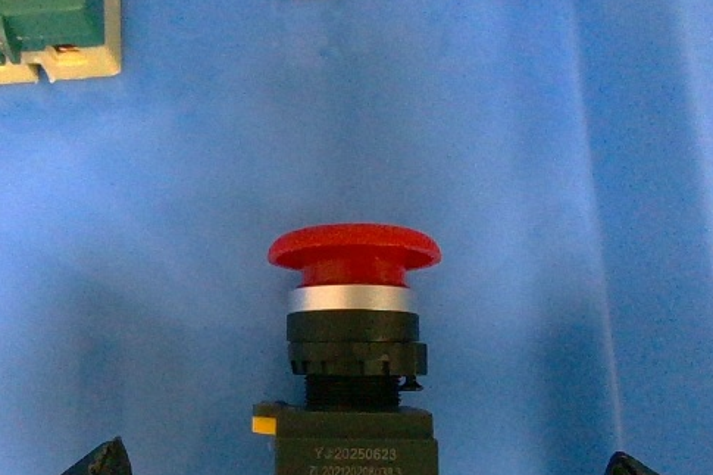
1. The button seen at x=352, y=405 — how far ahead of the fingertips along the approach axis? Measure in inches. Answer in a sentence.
The fingertips would come level with the button seen at x=352, y=405 after a forward move of 0.7 in.
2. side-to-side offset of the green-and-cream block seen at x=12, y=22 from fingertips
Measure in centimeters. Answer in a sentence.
The lateral shift required before the jaws line up with the green-and-cream block seen at x=12, y=22 is 7.6 cm to the left.
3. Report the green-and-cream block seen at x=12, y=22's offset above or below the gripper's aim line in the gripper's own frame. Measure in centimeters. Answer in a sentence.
The up/down move of the end effector in its own frame that lines it up with the green-and-cream block seen at x=12, y=22 is 6.2 cm up.
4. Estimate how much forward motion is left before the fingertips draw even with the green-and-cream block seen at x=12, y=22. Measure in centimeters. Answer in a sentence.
Depth-wise, along the approach, the green-and-cream block seen at x=12, y=22 lies in front of the fingers by 7.4 cm.
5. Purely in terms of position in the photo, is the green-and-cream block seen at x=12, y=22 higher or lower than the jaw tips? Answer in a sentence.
In the photo, the green-and-cream block seen at x=12, y=22 appears higher than the jaw tips.
